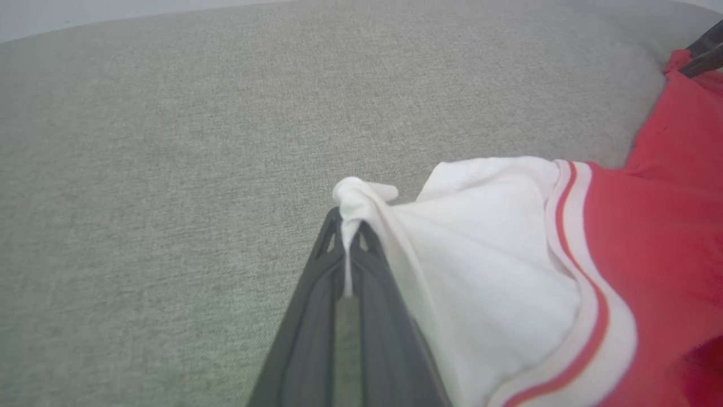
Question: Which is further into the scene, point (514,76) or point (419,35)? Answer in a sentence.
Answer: Between point (514,76) and point (419,35), the object deeper in the scene is point (419,35).

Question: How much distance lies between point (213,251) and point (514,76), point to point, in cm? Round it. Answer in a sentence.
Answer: A string stretched from point (213,251) to point (514,76) would measure 23 centimeters.

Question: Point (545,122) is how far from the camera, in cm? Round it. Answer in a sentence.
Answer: Looking through the camera, point (545,122) is about 17 centimeters away.

